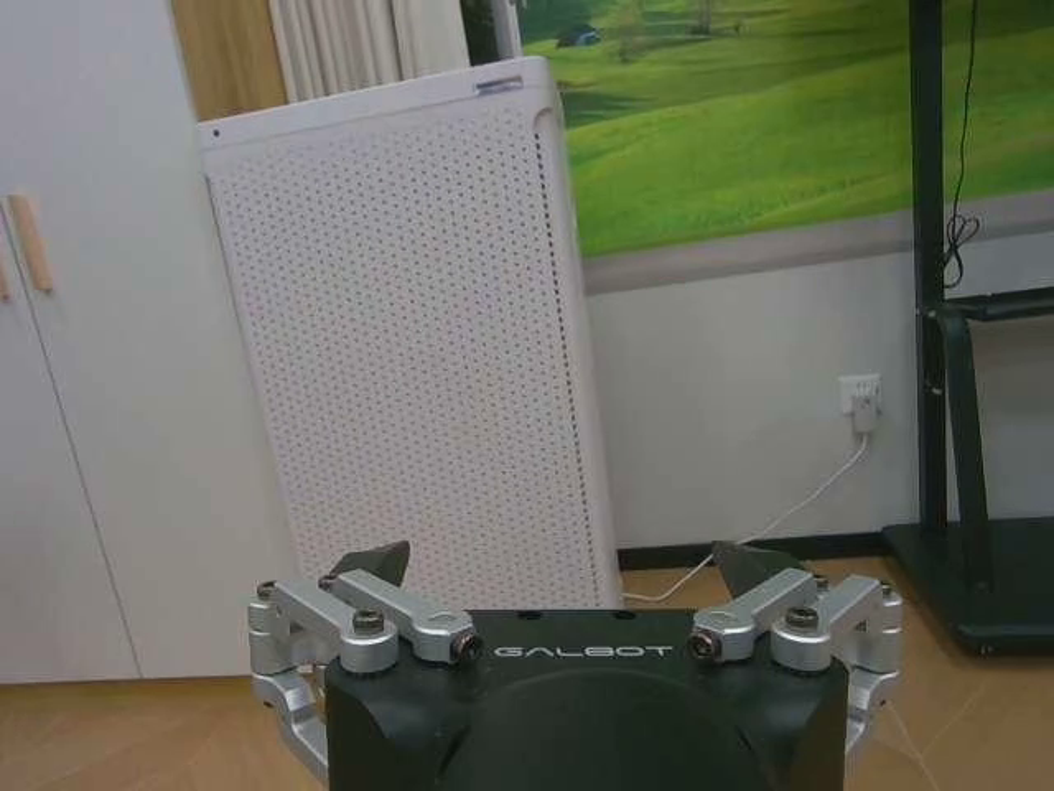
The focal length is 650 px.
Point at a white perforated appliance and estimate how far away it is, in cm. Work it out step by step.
Pixel: (414, 346)
Edge pixels: (253, 382), (587, 330)
Apparent size = √((587 - 253)² + (382 - 330)²) = 338 px
Real size ≈ 54.7 cm
Distance = focal length × real size / apparent size = 650 × 54.7 / 338 = 105.2 cm
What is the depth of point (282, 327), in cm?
102.3
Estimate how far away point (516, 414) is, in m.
1.001
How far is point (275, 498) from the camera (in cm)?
113.8
